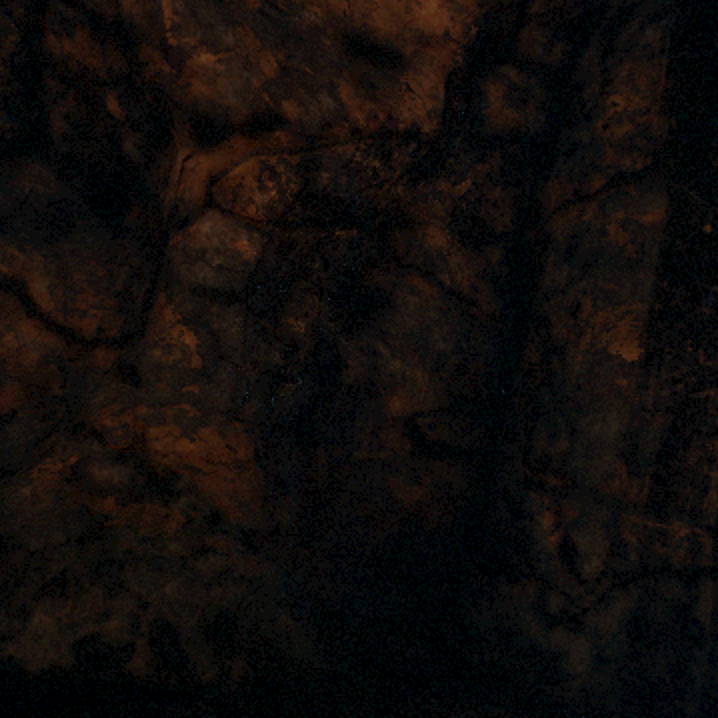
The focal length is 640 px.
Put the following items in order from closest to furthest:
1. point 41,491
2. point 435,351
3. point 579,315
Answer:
1. point 41,491
2. point 579,315
3. point 435,351

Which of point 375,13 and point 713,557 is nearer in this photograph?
point 713,557

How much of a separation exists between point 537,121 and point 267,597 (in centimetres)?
354

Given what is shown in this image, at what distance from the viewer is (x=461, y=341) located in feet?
14.7

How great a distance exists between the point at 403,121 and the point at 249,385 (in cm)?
181

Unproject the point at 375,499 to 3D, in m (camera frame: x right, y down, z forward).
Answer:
(0.11, 0.94, 4.25)

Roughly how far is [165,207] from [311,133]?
2.96 ft

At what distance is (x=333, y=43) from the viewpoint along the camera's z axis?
3.83 m

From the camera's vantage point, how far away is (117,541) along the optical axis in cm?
272

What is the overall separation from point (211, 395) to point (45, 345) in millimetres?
1056

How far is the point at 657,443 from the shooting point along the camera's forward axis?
3.54 metres

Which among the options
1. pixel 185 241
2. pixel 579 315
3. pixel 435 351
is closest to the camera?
pixel 185 241

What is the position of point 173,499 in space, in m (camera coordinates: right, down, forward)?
(-0.83, 0.63, 2.91)

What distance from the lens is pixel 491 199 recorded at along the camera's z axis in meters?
4.51

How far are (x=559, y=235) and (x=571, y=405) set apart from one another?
3.76 ft

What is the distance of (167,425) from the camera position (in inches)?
121

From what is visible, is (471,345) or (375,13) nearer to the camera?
(375,13)

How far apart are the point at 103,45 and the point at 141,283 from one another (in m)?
1.31

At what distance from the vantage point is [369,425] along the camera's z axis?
4.37m

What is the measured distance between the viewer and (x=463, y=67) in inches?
159

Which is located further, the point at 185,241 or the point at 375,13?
the point at 375,13

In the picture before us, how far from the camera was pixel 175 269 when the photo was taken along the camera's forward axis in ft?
10.9

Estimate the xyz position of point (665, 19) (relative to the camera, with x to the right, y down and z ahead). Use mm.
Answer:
(1885, -2084, 3890)
